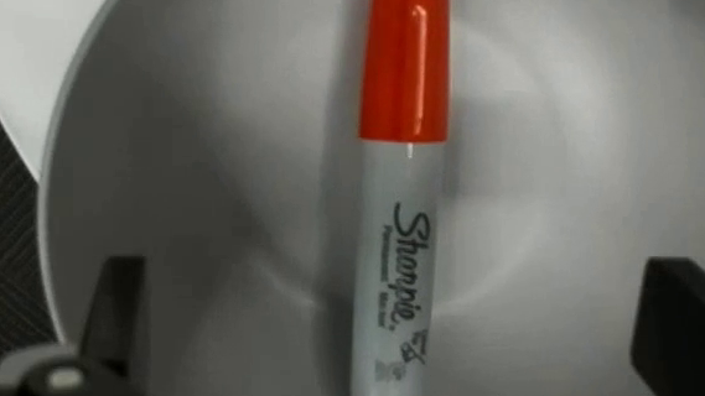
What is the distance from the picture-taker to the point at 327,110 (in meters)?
0.251

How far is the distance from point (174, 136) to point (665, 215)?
0.127m

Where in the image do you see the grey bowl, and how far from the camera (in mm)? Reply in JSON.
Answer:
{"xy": [615, 56], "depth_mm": 243}

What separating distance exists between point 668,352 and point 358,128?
10.5cm

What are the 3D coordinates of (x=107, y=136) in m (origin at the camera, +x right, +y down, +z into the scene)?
(-0.054, -0.014, 0.196)

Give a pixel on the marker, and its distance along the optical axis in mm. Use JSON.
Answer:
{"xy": [404, 204], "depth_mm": 234}

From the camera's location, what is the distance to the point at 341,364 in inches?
10.30

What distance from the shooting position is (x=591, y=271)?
0.851 feet

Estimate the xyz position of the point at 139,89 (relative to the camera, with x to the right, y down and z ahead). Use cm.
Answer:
(-4.9, -2.5, 20.3)

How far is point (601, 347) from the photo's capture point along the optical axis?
0.822ft

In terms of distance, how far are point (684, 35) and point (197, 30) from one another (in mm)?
113

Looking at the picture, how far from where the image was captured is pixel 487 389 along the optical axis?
0.853 ft

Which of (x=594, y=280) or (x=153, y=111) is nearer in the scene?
(x=153, y=111)

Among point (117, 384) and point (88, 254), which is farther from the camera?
point (88, 254)

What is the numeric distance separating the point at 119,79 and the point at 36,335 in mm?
929

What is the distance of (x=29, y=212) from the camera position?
99.4cm

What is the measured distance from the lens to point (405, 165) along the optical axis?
231 mm

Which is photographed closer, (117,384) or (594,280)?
(117,384)

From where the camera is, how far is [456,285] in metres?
0.269
